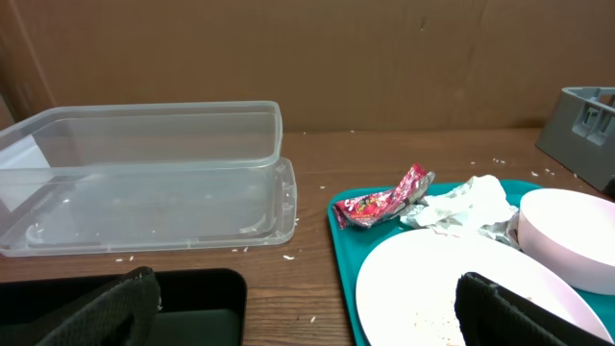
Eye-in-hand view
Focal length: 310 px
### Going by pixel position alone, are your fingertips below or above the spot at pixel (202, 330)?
In the frame, the fingertips are above the spot at pixel (202, 330).

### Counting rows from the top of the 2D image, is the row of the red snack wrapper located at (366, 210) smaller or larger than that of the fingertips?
The row number is smaller for the red snack wrapper located at (366, 210).

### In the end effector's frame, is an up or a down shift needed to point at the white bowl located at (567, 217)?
You'd move down.

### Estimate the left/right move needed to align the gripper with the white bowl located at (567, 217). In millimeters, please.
My estimate is 291 millimeters right.

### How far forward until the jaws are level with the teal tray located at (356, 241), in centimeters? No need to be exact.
About 21 centimeters.

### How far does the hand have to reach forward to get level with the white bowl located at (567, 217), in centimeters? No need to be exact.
The white bowl located at (567, 217): 22 centimeters.

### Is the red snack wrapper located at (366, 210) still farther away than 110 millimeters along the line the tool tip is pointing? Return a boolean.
True

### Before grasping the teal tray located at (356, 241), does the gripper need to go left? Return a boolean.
False

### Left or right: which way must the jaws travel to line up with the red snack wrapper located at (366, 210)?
That's right.

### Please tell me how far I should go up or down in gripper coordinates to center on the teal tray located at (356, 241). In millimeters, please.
You'd move 147 millimeters down.

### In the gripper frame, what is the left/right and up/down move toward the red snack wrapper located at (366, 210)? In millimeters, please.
Move 68 millimeters right and 127 millimeters down.

